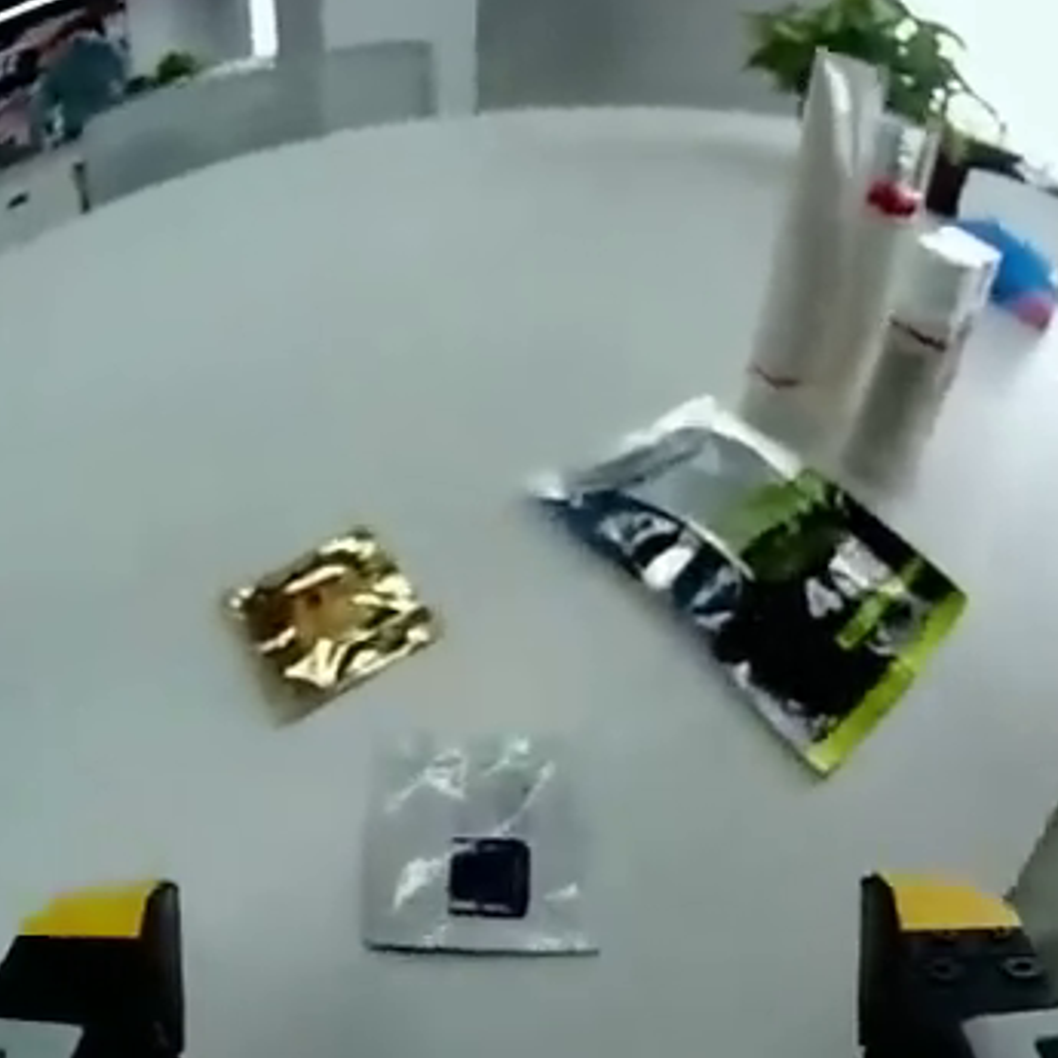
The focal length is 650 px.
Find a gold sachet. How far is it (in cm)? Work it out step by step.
Location: (332, 617)
Endpoints: (261, 657), (406, 577)
Span in the image = √((406 - 261)² + (657 - 577)²) = 166 px
True span ≈ 6.0 cm
Depth = focal length × true span / span in the image = 650 × 6.0 / 166 = 23.5 cm
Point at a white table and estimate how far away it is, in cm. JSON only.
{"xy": [72, 412], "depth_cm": 32.3}
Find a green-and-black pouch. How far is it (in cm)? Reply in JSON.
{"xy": [768, 571], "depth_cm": 23.0}
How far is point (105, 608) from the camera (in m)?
0.228
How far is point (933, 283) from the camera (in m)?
0.190
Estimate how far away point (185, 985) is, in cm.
14.5
